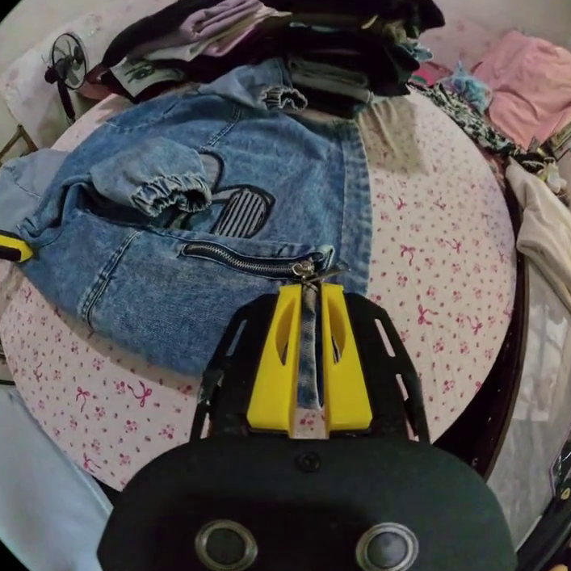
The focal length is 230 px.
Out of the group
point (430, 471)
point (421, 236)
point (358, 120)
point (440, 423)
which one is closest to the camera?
point (430, 471)

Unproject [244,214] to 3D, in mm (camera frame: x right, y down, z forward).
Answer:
(-58, -98, 302)

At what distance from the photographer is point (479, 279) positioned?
288 mm

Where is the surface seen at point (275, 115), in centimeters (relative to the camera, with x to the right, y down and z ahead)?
(-2.5, -32.2, 35.9)

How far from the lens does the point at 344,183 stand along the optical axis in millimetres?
328

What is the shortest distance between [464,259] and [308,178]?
0.956ft

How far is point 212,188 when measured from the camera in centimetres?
31.7

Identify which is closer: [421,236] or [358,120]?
[421,236]

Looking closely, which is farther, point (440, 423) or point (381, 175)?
point (381, 175)

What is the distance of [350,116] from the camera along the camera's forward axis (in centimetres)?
41.3

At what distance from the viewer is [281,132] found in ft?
1.169

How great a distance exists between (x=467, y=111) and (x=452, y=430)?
1.325m

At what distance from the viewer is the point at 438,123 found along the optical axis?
47.1 cm

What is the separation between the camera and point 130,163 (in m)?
0.247

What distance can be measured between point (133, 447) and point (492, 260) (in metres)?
0.628

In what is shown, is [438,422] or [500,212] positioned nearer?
[438,422]

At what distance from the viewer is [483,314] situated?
0.267 m

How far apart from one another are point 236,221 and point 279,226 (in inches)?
2.35

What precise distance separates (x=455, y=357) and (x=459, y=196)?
0.328m

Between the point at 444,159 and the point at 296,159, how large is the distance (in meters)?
0.365

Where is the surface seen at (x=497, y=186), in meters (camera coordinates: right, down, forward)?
(0.549, -0.264, 0.390)

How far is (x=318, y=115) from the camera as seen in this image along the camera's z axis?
1.389 ft

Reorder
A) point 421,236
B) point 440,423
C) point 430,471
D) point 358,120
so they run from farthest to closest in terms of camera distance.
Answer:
point 358,120, point 421,236, point 440,423, point 430,471
